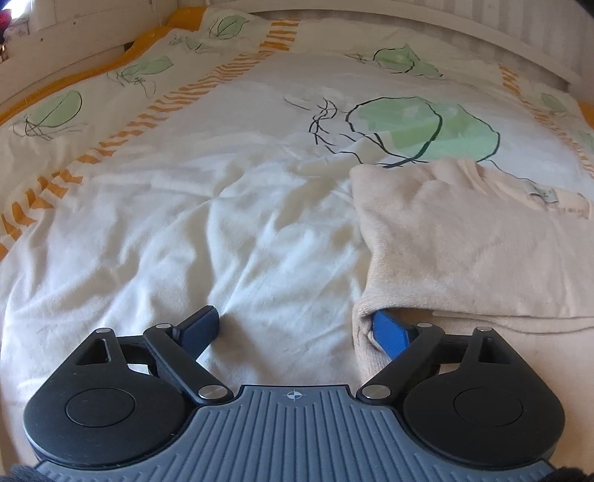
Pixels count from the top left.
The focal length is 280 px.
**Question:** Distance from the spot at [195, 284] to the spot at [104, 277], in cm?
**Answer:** approx 6.8 cm

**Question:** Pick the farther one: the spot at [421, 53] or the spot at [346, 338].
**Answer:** The spot at [421, 53], I'd say.

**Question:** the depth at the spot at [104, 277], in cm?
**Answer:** Looks like 14.9 cm.

